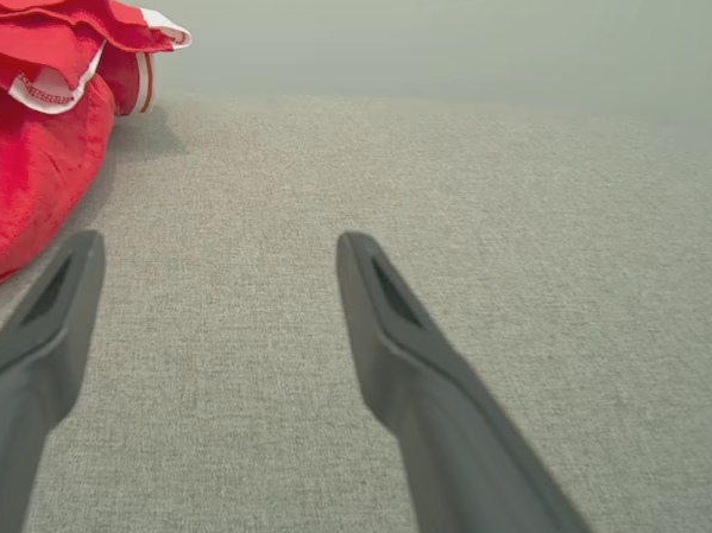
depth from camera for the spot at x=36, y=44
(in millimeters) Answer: 250 millimeters.
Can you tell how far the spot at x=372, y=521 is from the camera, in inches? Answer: 8 inches.
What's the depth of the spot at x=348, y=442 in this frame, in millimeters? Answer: 225 millimeters.
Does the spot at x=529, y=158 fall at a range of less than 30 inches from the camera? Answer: Yes.
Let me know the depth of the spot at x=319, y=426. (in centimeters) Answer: 23 centimeters.
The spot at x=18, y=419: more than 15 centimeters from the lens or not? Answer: No.
